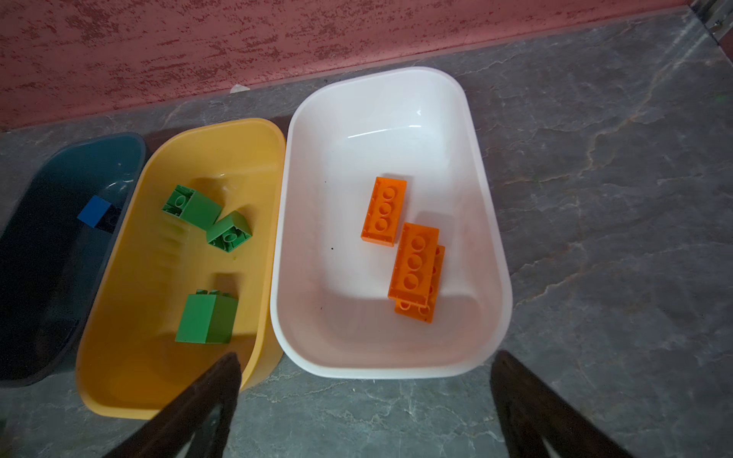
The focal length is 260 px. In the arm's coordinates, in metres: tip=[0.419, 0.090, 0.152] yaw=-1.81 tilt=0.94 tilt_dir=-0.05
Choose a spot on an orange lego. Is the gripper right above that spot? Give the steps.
Orange lego: pixel (388, 194)
Spot straight below the gripper: (387, 363)
Gap right in the image ≈ 0.000 m
Gap up in the image ≈ 0.139 m
Image right, in the arm's axes = (cos(yaw), sin(yaw)) = (cos(-1.81), sin(-1.81)) = (-0.237, -0.972)
Image up, in the arm's axes = (-sin(yaw), cos(yaw)) = (0.972, -0.237)
Move = gap right × image right + gap up × image up = 0.000 × (-0.237, -0.972) + 0.139 × (0.972, -0.237) = (0.135, -0.033) m
New position = tip + move = (0.419, 0.090) + (0.135, -0.033) = (0.554, 0.057) m
Length of the move = √(0.135² + (-0.033)²) = 0.139 m
Lined up (within 0.02 m)? 0.139 ≥ 0.02, so no
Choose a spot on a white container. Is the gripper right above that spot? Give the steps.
White container: pixel (383, 124)
Spot straight below the gripper: (387, 363)
Gap right in the image ≈ -0.001 m
Gap up in the image ≈ 0.224 m
Image right, in the arm's axes = (cos(yaw), sin(yaw)) = (cos(-1.81), sin(-1.81)) = (-0.237, -0.972)
Image up, in the arm's axes = (-sin(yaw), cos(yaw)) = (0.972, -0.237)
Move = gap right × image right + gap up × image up = -0.001 × (-0.237, -0.972) + 0.224 × (0.972, -0.237) = (0.218, -0.052) m
New position = tip + move = (0.419, 0.090) + (0.218, -0.052) = (0.637, 0.038) m
Length of the move = √(0.218² + (-0.052)²) = 0.224 m
Lined up (within 0.02 m)? 0.224 ≥ 0.02, so no
